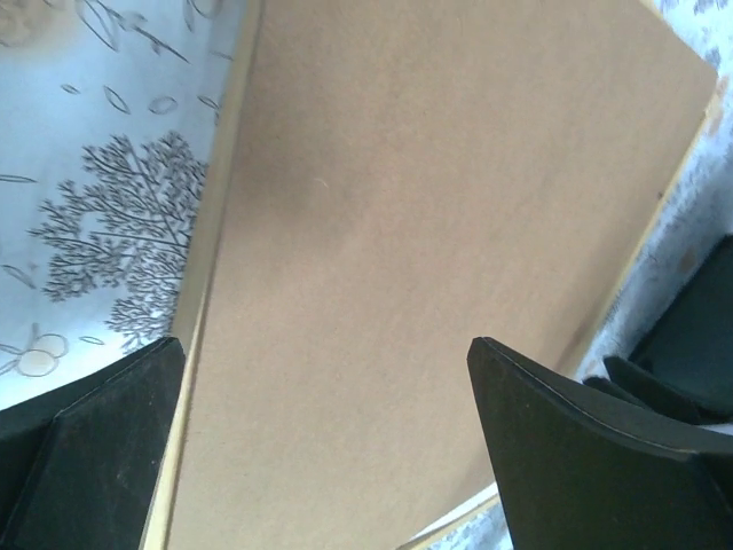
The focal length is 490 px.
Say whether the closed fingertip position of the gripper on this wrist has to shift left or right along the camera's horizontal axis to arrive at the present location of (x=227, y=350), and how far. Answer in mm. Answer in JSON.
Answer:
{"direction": "left", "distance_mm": 39}

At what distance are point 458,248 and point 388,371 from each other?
0.235 ft

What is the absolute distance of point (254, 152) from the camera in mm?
154

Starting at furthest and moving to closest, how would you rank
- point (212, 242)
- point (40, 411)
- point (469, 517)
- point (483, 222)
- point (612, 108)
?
point (469, 517) > point (612, 108) > point (483, 222) > point (212, 242) > point (40, 411)

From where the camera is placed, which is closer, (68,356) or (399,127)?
(68,356)

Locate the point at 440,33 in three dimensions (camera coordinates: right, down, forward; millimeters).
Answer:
(27, -88, 182)

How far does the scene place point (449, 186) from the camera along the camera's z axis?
0.223 meters

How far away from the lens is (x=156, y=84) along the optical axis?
0.128 metres

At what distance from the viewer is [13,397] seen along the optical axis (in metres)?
0.137

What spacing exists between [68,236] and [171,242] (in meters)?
0.030

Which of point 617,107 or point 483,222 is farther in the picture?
point 617,107

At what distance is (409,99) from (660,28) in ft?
0.681

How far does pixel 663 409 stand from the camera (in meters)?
0.459

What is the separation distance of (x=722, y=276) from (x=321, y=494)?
0.639 metres

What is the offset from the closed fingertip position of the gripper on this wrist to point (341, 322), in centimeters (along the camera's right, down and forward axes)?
(0.1, 0.0, 6.3)

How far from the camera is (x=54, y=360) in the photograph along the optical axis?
0.462 ft

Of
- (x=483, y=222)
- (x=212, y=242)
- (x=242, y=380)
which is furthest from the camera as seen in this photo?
(x=483, y=222)

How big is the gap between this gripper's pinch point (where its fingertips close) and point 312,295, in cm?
4.7

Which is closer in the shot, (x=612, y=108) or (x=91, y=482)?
(x=91, y=482)

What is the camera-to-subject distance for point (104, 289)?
0.143 meters

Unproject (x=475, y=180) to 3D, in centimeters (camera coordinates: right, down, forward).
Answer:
(5.1, -4.4, 23.5)

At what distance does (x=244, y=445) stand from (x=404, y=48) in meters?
0.166

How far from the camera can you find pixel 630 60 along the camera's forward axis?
0.925 ft

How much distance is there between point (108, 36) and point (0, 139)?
0.035m

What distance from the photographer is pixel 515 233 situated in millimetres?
282

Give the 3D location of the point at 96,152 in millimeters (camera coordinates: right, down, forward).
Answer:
(-71, -32, 125)

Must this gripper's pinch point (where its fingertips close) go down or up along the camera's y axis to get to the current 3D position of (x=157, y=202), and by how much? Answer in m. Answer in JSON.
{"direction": "up", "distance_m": 0.042}
